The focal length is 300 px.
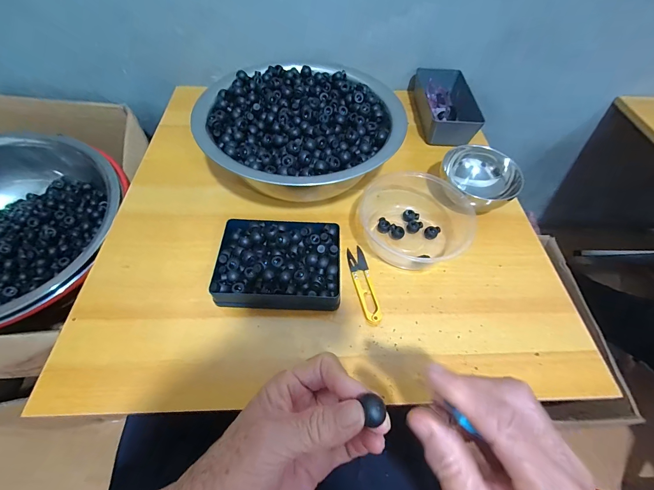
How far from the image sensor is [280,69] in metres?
0.468

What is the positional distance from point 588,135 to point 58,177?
115.3cm

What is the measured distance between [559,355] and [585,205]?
113.7 cm

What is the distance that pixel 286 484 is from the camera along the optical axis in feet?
0.630

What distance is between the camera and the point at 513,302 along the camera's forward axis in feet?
1.223

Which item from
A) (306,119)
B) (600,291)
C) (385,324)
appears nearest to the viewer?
(385,324)

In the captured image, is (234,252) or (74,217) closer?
(234,252)

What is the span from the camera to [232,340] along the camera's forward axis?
33.1 centimetres

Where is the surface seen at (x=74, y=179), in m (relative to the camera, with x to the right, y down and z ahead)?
(-0.465, -0.120, 0.554)

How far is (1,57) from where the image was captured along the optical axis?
772 mm

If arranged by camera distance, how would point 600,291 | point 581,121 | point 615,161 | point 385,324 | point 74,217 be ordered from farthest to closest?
point 615,161, point 600,291, point 581,121, point 74,217, point 385,324

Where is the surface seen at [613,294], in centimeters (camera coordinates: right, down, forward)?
(76.6, 13.3, 80.3)

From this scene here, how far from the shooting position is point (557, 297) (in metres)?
0.377

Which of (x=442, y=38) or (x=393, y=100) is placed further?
(x=442, y=38)

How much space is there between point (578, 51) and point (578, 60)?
0.061 feet

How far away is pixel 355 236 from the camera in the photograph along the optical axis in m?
0.419

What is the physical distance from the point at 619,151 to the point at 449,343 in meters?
1.204

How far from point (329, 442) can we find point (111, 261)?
1.165 ft

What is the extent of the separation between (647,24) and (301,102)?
0.648 m

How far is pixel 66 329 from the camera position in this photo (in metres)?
0.323

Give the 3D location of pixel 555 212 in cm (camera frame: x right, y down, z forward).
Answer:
(95.5, -13.8, 125.7)

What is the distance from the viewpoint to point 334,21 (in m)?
0.583

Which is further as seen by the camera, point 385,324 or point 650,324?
point 650,324
